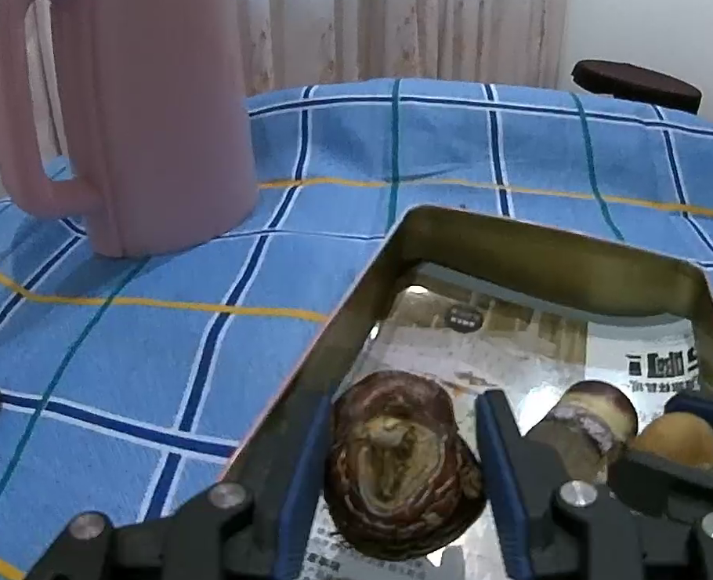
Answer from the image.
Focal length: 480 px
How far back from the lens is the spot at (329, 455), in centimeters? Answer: 10.9 centimeters
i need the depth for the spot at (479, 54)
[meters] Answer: 1.619 meters
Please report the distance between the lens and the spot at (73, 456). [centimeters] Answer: 16.4 centimeters
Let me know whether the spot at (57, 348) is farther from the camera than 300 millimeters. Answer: Nope
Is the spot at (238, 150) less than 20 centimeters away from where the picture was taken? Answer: Nope
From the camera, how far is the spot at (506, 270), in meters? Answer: 0.229 meters
